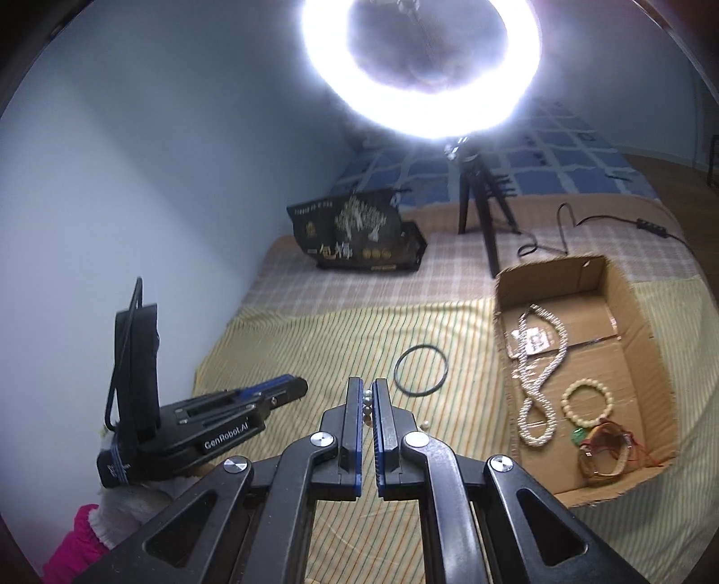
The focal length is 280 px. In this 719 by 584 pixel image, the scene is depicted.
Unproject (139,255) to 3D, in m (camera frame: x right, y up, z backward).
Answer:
(-0.428, 0.109, -0.394)

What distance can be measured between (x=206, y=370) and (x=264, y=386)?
0.39 m

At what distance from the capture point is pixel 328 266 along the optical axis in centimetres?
54.8

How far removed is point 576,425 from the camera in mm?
202

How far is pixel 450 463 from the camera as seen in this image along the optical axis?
0.07 metres

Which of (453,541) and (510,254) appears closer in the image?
(453,541)

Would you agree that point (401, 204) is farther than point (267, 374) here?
Yes

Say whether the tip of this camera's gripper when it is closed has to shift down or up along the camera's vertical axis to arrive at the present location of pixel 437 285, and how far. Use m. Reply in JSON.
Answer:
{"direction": "up", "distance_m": 0.077}

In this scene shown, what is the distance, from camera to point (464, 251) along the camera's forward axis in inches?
16.99

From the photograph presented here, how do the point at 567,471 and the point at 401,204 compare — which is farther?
the point at 401,204

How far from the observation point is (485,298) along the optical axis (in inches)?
13.79

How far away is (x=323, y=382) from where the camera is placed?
1.265 feet

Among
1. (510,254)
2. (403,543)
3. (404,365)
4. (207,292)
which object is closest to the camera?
(403,543)

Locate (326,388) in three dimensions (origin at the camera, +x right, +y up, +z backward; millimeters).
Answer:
(-50, -107, -377)

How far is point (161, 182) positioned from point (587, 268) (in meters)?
0.75

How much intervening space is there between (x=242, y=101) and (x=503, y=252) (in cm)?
76.7

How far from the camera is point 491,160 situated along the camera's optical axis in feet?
2.05

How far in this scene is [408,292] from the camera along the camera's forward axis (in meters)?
0.43

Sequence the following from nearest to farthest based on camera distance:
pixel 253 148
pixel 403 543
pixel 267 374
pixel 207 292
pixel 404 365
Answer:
1. pixel 403 543
2. pixel 404 365
3. pixel 267 374
4. pixel 207 292
5. pixel 253 148

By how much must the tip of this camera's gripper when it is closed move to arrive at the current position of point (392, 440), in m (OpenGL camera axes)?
(0.008, -0.005, 0.047)

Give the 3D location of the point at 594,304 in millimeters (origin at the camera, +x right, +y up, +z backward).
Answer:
(300, 10, -263)

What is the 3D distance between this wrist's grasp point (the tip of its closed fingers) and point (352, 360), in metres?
0.26

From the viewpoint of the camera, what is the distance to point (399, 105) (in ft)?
0.84

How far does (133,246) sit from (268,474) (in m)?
0.54

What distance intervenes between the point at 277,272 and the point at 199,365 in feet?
0.94

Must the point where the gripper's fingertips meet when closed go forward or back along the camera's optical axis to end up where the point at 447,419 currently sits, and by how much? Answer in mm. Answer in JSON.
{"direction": "forward", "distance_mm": 152}

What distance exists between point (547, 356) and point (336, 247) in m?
0.38
